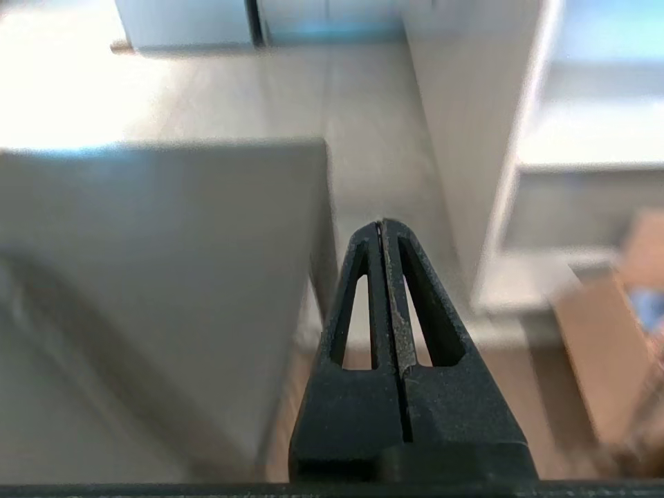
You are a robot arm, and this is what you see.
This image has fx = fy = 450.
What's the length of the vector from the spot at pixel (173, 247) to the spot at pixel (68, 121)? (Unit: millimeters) Approximately 1770 millimetres.
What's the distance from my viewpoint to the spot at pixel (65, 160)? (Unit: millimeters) Approximately 507 millimetres.
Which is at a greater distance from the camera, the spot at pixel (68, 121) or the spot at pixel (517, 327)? The spot at pixel (68, 121).
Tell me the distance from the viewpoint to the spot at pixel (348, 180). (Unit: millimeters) Approximately 1430 millimetres.
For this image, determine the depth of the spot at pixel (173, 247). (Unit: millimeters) Approximately 398 millimetres.
